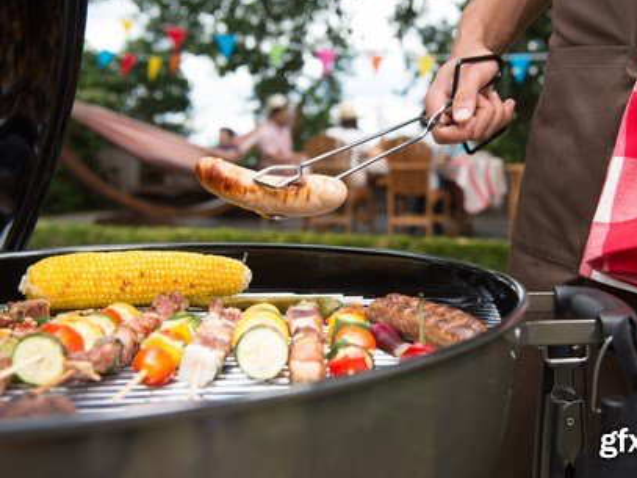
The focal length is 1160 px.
(1) Compute the real length of the grilled sausage at (266, 196).
Solution: 0.135 m
(2) Tell me the width of the grilled sausage at (266, 196) in the real world.
Solution: 0.036 m
(3) How about the grilled meat piece at (434, 320), does it exceed 0.022 m across?
Solution: Yes
(4) Does the zucchini slice at (262, 353) have a width larger than 0.1 m?
Solution: No
